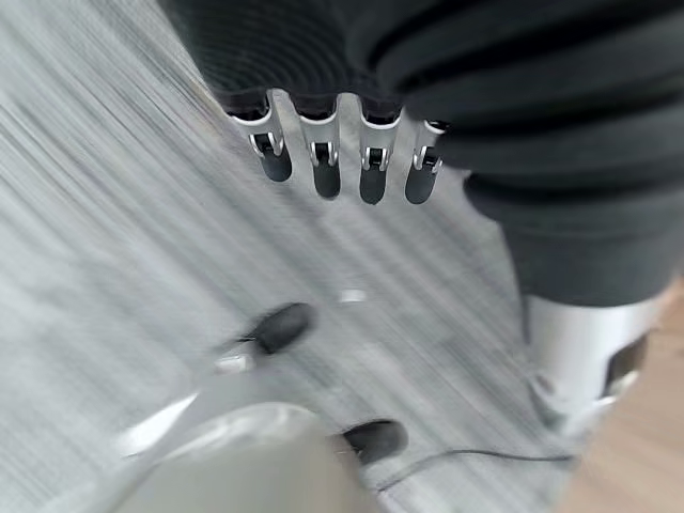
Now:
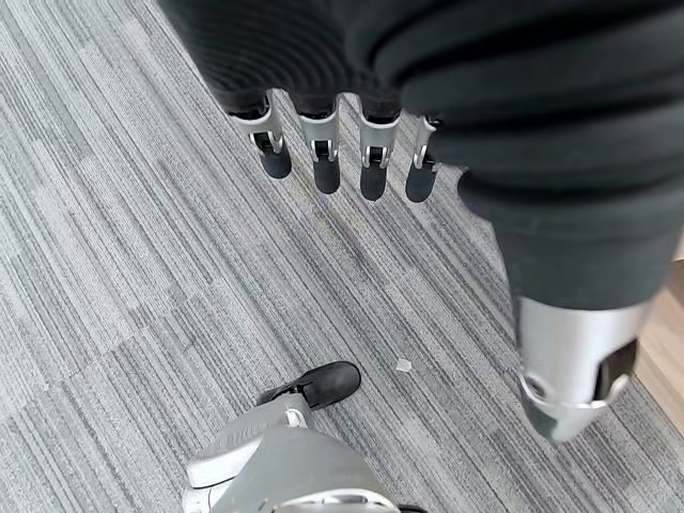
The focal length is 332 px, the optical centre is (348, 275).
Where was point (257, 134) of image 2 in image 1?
on the gripper
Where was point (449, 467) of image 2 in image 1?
[413, 379]
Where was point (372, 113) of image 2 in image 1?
on the gripper
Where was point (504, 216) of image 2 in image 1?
on the gripper
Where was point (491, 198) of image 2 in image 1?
on the gripper
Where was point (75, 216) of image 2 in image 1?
out of view
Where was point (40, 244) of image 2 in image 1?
out of view
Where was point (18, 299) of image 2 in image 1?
out of view
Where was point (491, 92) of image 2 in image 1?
on the gripper
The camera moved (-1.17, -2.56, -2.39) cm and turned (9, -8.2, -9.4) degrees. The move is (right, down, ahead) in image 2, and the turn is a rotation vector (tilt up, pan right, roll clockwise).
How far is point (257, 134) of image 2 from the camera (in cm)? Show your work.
Match in image 1: it moves with the camera, so can't triangulate
Depth by eye ≈ 14.2 cm
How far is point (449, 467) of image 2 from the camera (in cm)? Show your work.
Match in image 1: (413, 379)
Lens distortion: small
Corrected for the turn = (413, 379) rotated by (-9, 8.2, 9.4) degrees = (446, 460)
Parallax in y = 460 − 467 = -7 px, too small to triangulate
Depth by eye ≈ 57.2 cm
